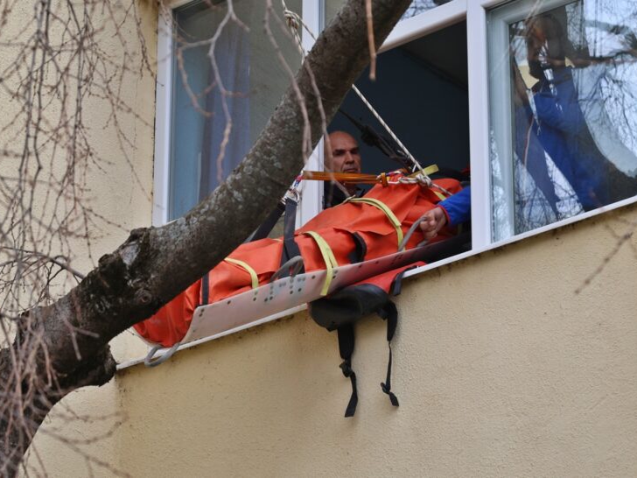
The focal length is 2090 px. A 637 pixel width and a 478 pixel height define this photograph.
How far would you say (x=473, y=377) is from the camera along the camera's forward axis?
645cm

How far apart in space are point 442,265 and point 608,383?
39.9 inches

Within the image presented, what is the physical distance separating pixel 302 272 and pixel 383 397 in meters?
0.49

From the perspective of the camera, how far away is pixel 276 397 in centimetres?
733

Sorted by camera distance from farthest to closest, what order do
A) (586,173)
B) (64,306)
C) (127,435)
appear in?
(127,435) > (586,173) > (64,306)

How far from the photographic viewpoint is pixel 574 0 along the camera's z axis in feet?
22.5

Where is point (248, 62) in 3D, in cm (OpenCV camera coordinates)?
(-30, -74, 875)

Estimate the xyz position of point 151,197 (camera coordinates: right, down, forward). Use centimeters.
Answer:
(-72, -18, 899)

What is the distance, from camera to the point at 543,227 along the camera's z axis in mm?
6425

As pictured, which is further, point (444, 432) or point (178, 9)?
point (178, 9)

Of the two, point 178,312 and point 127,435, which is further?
point 127,435

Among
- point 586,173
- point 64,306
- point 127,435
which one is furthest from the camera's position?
point 127,435

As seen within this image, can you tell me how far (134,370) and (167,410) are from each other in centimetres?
37

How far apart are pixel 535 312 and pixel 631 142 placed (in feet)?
2.02

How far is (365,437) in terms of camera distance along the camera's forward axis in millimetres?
6810

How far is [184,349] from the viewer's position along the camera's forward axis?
7.91 meters

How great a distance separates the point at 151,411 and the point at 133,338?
568 mm

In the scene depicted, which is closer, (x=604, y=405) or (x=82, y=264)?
(x=604, y=405)

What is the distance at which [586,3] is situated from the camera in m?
6.80

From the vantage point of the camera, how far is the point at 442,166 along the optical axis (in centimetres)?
1134

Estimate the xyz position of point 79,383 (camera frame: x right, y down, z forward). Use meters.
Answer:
(-0.69, 0.41, 6.00)

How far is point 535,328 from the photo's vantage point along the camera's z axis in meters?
6.28

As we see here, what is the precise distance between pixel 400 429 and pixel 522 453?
2.11 feet
